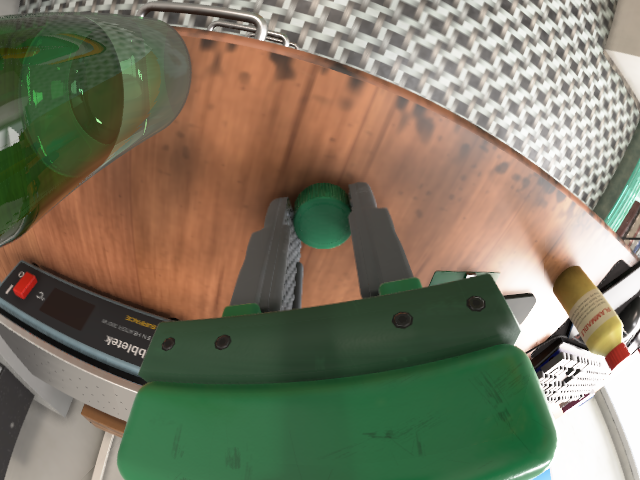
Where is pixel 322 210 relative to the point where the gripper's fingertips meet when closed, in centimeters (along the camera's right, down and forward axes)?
(-0.1, 0.0, -1.5)

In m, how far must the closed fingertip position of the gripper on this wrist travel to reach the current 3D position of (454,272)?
0.10

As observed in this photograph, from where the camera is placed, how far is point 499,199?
0.501 feet

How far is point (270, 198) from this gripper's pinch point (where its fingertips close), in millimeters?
30

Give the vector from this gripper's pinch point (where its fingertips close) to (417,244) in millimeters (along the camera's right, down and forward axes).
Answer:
(59, 17, 19)

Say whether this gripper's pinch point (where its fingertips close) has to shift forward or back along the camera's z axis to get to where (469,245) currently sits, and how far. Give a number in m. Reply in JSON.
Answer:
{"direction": "forward", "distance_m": 0.020}

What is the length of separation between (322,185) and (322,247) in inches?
1.27

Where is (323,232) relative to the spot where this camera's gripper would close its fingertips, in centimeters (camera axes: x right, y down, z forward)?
(0.0, 1.1, -0.8)

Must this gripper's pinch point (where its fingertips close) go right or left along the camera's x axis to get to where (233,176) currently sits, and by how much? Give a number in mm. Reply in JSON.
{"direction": "left", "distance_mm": 48}

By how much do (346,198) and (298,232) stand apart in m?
0.03

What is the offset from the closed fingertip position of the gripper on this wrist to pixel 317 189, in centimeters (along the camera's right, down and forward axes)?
(-0.3, -1.1, -1.1)

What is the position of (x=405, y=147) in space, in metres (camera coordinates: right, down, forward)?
(0.044, -0.047, 0.136)

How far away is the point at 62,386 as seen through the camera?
0.18 meters

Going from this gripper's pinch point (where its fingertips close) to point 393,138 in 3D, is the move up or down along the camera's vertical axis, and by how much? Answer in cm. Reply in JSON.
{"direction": "up", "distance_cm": 3.6}

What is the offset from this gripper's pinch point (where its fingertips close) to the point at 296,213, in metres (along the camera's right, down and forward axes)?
(-0.013, 0.002, -0.014)

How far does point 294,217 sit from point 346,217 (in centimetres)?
2.6

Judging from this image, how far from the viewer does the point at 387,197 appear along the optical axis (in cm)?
15.3

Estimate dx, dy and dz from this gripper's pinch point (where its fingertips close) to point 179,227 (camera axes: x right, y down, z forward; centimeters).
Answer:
(-8.9, 0.7, 1.0)

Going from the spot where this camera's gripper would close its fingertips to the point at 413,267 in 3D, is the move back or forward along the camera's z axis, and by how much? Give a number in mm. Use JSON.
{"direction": "forward", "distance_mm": 30}

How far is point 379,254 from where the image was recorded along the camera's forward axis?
0.305ft
